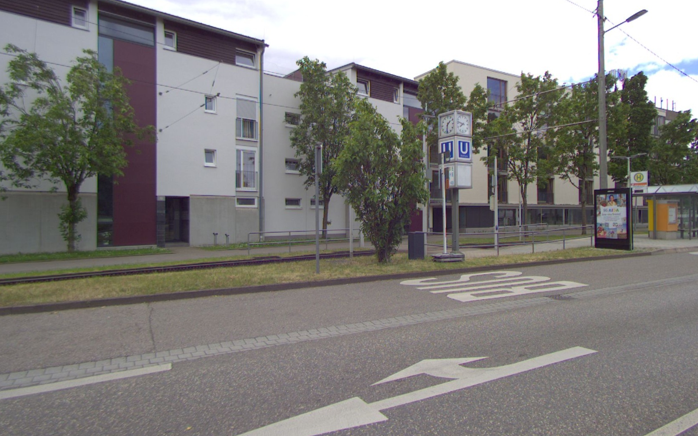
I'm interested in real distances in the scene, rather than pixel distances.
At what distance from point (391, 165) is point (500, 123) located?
17.9 m

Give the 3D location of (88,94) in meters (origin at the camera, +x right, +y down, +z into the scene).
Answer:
(-9.23, -4.21, 14.70)

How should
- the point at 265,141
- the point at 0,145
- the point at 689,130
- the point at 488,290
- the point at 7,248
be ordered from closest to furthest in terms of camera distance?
the point at 488,290, the point at 0,145, the point at 7,248, the point at 265,141, the point at 689,130

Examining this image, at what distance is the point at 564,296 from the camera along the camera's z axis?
7914 millimetres

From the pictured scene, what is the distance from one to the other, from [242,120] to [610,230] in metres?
18.7

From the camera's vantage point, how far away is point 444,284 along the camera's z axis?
29.5 ft

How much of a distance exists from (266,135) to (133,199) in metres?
8.11

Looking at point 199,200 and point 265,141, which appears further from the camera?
point 265,141

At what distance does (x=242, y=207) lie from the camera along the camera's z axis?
22.9 meters

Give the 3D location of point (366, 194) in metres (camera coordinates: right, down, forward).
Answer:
(0.47, -0.60, 11.23)

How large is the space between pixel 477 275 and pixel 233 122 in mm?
16864

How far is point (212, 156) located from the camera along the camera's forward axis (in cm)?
2194

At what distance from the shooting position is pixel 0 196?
1532 centimetres

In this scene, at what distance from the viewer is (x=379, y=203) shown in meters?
10.8

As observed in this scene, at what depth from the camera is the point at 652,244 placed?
1639 cm

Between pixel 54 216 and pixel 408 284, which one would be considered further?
pixel 54 216

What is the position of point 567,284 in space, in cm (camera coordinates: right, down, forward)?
(483, 141, 922)

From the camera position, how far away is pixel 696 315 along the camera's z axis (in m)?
6.19

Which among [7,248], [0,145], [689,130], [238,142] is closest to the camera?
[0,145]

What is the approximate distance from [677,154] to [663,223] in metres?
22.2

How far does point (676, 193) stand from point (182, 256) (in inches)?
1006

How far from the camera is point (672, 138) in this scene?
4082cm
